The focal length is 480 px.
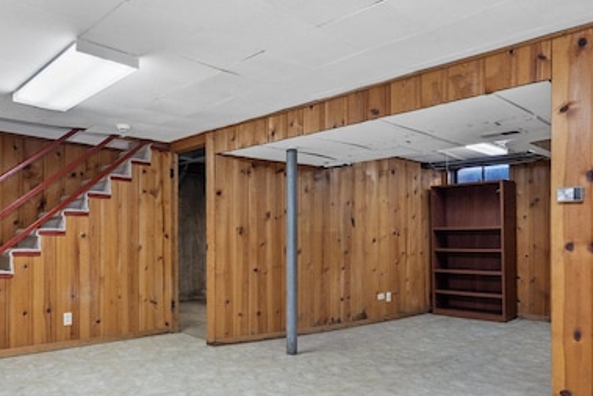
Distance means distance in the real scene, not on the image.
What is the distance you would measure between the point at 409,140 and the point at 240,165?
185 centimetres

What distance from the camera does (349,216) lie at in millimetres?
6222

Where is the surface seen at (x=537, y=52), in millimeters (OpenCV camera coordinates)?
(1389, -832, 2868)

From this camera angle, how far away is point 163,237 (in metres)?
5.69

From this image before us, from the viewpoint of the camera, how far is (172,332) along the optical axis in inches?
221

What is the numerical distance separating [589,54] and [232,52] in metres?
2.02

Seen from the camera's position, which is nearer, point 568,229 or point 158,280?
point 568,229

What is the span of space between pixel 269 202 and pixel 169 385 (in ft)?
8.11

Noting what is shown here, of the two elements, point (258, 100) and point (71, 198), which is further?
point (71, 198)

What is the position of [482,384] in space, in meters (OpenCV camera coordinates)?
(1.41, 1.41, 3.56)

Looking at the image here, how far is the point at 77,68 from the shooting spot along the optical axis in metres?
3.16

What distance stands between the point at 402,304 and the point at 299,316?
187 centimetres

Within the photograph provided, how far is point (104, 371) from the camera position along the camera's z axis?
3905 millimetres

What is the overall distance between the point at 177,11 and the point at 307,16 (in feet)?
2.19

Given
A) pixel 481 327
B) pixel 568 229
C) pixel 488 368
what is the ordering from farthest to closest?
pixel 481 327, pixel 488 368, pixel 568 229

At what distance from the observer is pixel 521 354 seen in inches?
177

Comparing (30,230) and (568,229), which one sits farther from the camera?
(30,230)

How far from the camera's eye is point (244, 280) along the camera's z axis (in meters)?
5.15

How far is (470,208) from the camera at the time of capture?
7.27m

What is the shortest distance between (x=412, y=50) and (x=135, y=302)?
4.04m

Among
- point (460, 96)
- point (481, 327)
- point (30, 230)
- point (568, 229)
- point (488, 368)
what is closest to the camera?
point (568, 229)

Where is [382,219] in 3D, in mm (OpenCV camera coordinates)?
(1181, 313, 6631)

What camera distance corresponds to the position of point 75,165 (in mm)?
5245
